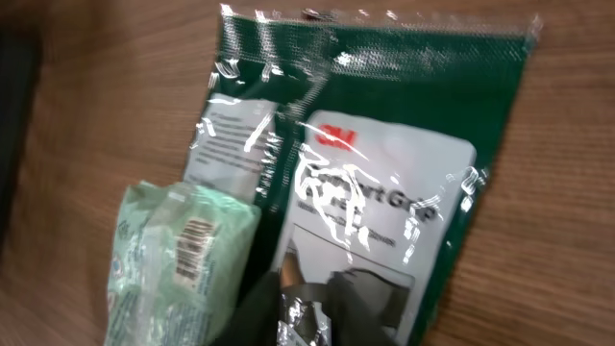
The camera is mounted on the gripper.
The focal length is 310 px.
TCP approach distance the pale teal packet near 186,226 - 4 centimetres
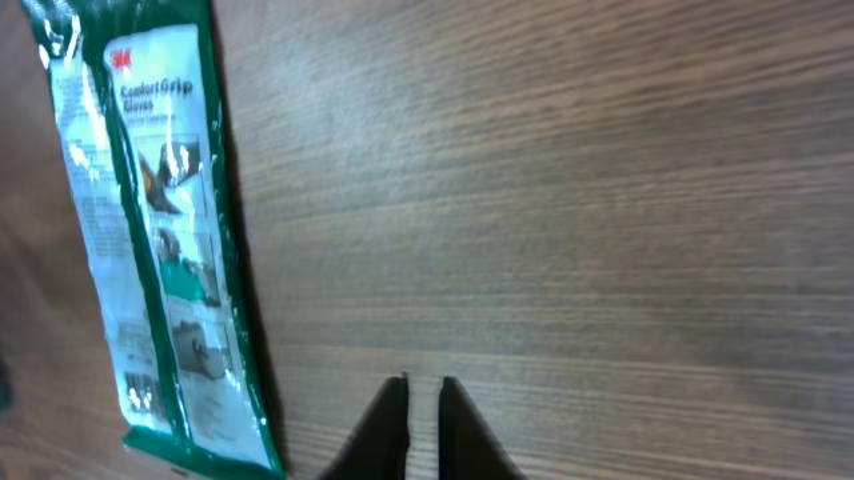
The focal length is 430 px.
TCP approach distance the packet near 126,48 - 15 centimetres
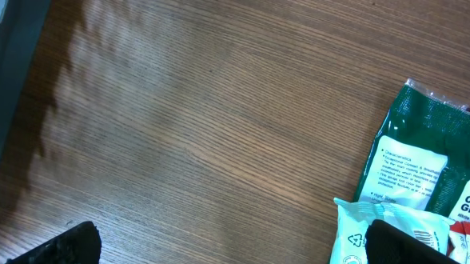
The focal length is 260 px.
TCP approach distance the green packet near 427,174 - 10 centimetres
